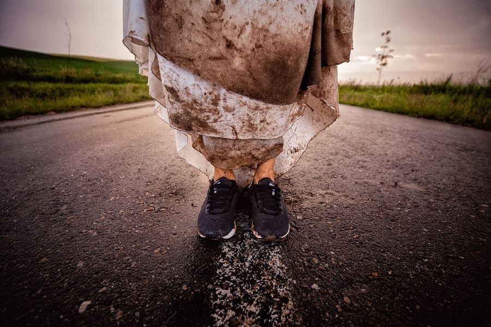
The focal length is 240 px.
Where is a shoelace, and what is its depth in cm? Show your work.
Location: (219, 198)
Edge pixels: (215, 214), (222, 183)
Apparent size = √((222 − 215)² + (214 − 183)²) = 32 px
Real size ≈ 9.1 cm
Distance = focal length × real size / apparent size = 240 × 9.1 / 32 = 68.2 cm
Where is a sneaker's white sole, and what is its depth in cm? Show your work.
Location: (268, 237)
Edge pixels: (252, 232), (286, 236)
Apparent size = √((286 − 252)² + (236 − 232)²) = 34 px
Real size ≈ 8.5 cm
Distance = focal length × real size / apparent size = 240 × 8.5 / 34 = 60.0 cm
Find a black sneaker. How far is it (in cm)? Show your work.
Location: (219, 210)
Edge pixels: (212, 238), (226, 178)
Apparent size = √((226 − 212)² + (238 − 178)²) = 62 px
Real size ≈ 17.0 cm
Distance = focal length × real size / apparent size = 240 × 17.0 / 62 = 65.8 cm
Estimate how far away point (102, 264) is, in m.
0.548
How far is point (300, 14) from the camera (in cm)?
51.2
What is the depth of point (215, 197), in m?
0.695
